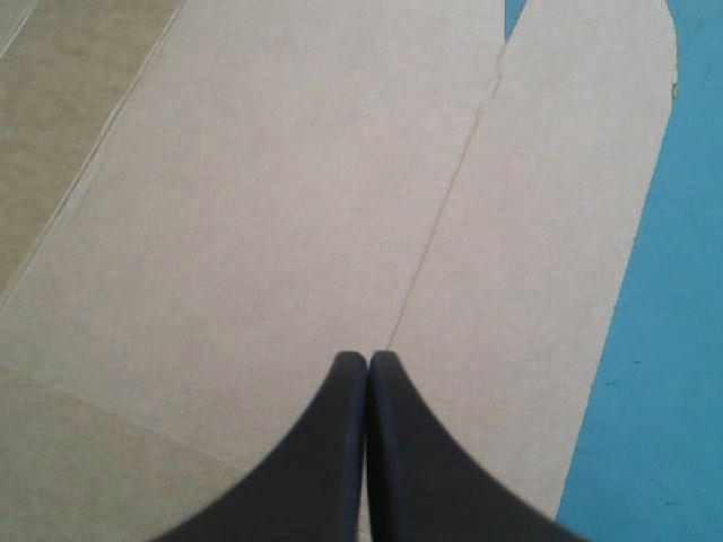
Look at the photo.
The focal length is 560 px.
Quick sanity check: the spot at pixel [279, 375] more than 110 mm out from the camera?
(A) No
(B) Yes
B
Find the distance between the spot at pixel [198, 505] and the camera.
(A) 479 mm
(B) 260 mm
B
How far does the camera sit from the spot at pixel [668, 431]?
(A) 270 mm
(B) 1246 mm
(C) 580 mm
A
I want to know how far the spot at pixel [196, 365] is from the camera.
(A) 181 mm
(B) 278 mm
B
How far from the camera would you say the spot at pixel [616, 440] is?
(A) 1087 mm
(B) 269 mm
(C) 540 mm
B
